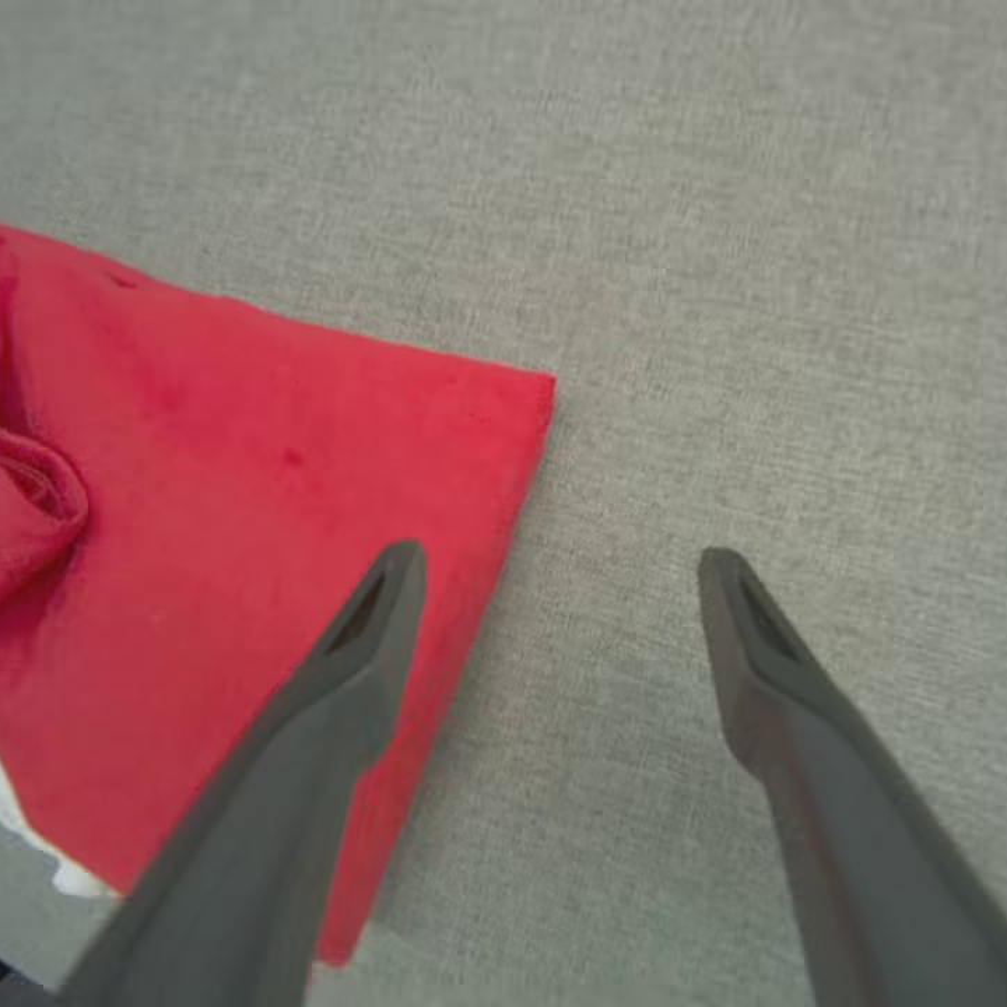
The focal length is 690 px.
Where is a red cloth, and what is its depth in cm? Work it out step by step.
Position in the image: (97, 466)
Endpoints: (10, 778), (182, 290)
Size in the image = sqrt((182 - 10)^2 + (778 - 290)^2) = 517 px
Physical size ≈ 13.3 cm
Depth = focal length * physical size / size in the image = 690 * 13.3 / 517 = 17.8 cm
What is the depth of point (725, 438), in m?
0.156
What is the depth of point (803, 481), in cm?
15.1
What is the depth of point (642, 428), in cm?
16.0
